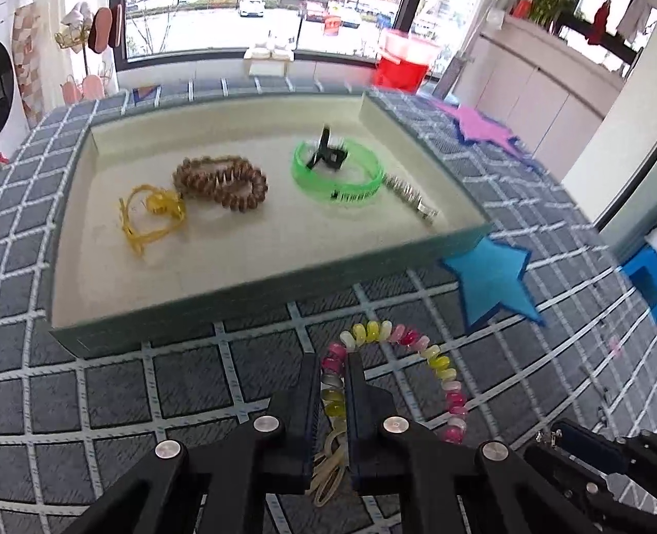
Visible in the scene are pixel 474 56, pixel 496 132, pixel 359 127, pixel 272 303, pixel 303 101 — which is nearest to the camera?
pixel 272 303

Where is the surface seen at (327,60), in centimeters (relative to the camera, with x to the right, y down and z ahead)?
(-1.2, -129.2, 169.3)

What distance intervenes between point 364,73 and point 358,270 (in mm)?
2078

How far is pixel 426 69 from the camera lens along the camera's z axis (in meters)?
1.603

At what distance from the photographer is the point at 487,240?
0.257 meters

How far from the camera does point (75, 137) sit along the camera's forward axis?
24.4cm

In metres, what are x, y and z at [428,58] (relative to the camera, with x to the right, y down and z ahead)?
(0.585, -1.247, 1.535)

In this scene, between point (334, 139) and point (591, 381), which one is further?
point (334, 139)

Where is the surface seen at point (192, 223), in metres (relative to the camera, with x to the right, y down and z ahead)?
(-0.091, -0.029, 0.198)

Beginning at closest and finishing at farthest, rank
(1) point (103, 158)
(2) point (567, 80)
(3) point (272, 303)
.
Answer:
1. (3) point (272, 303)
2. (1) point (103, 158)
3. (2) point (567, 80)

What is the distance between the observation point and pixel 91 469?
99 mm

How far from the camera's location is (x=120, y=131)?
22.5 cm

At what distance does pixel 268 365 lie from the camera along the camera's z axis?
0.512 feet

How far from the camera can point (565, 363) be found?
192mm

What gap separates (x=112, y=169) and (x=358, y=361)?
25.2 cm

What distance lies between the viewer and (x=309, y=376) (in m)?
0.099

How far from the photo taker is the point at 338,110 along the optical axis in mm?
312

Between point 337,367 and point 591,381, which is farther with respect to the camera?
point 591,381

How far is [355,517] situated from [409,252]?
0.495 feet

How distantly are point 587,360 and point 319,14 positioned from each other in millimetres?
2102

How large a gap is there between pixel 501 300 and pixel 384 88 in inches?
14.72

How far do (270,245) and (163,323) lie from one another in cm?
8.5
